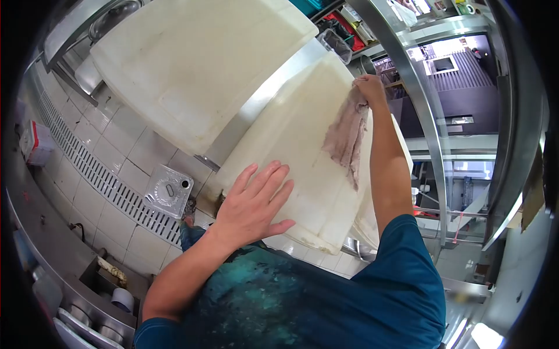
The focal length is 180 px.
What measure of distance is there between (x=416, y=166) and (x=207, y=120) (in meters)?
4.42

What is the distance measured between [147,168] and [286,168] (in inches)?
43.34

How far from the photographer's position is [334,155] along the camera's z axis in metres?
0.38

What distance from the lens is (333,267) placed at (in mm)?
1953

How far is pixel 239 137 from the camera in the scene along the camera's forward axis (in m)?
0.48

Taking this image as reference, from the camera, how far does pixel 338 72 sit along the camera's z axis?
39.8 centimetres

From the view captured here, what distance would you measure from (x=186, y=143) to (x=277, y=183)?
0.502 feet

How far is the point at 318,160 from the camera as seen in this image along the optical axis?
358 mm

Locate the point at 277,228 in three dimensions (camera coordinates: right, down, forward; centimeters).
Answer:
(-1.0, 9.7, 29.8)

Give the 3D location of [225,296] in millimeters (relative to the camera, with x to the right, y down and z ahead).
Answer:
(-88, 190, 216)

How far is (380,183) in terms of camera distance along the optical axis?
308 millimetres

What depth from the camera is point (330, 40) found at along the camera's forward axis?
4.571ft

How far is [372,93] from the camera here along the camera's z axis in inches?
14.06

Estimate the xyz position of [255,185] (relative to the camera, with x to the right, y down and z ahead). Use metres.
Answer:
(-0.042, 0.019, 0.266)

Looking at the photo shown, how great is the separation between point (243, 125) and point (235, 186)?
28.2 cm

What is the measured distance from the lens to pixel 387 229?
0.25 m
